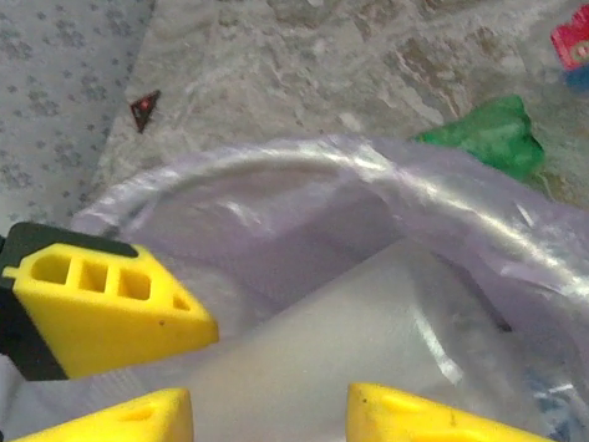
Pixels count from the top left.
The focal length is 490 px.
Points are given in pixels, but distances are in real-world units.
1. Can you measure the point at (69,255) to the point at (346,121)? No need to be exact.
~39 cm
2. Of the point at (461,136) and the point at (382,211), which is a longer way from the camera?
the point at (461,136)
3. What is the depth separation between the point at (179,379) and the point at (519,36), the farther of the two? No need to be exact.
~19 cm
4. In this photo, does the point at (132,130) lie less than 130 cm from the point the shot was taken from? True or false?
true
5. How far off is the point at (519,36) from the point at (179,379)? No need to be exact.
~38 cm
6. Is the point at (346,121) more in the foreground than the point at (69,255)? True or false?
false
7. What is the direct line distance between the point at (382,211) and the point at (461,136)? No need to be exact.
~26 cm
